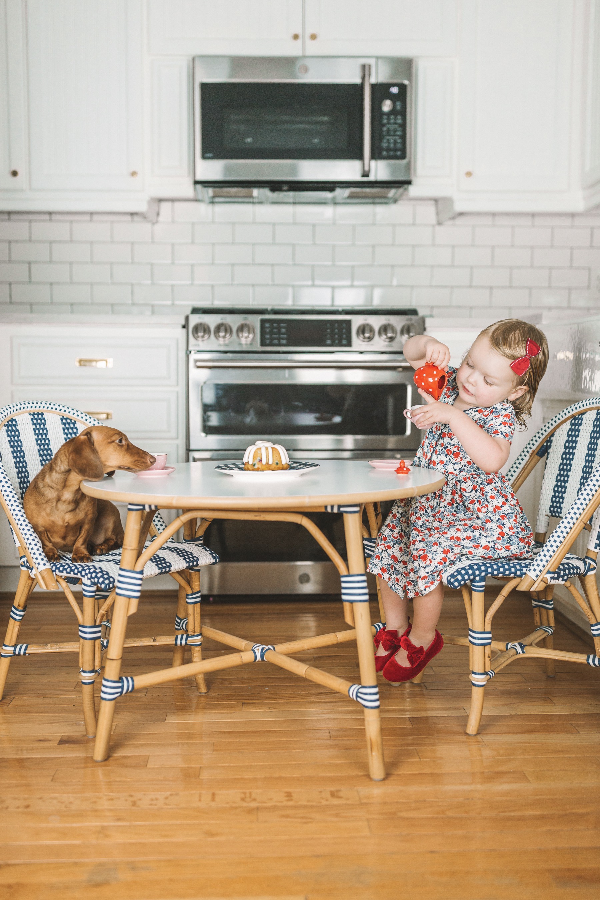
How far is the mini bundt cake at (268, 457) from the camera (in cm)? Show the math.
Opposite edges: (242, 458), (289, 458)
Physical size ≈ 10.8 cm
Size in the image = 289 - 242 = 47 px
Focal length ≈ 720 px
Depth = focal length × physical size / size in the image = 720 × 10.8 / 47 = 165.4 cm
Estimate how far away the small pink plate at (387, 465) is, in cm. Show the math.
Opposite edges: (368, 462), (412, 462)
Physical size ≈ 11.2 cm
Size in the image = 412 - 368 = 44 px
Depth = focal length × physical size / size in the image = 720 × 11.2 / 44 = 183.3 cm
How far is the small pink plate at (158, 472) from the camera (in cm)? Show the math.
Opposite edges: (136, 475), (174, 470)
Physical size ≈ 9.2 cm
Size in the image = √((174 - 136)² + (475 - 470)²) = 38 px
Depth = focal length × physical size / size in the image = 720 × 9.2 / 38 = 174.3 cm
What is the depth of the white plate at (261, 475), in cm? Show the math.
Opposite edges: (214, 469), (316, 467)
Physical size ≈ 22.9 cm
Size in the image = √((316 - 214)² + (469 - 467)²) = 102 px
Depth = focal length × physical size / size in the image = 720 × 22.9 / 102 = 161.6 cm
